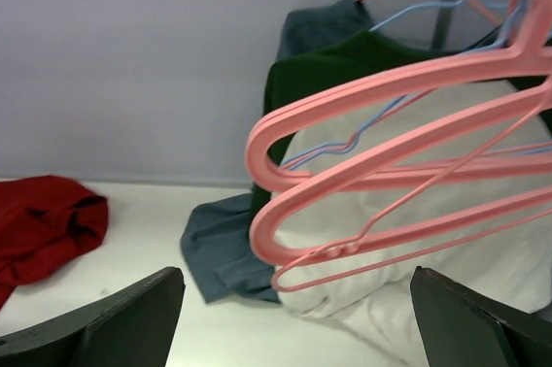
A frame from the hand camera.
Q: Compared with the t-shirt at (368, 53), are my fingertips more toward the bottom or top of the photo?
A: Bottom
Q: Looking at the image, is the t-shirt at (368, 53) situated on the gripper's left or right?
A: Right
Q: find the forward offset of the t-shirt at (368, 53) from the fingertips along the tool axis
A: 12.1 inches
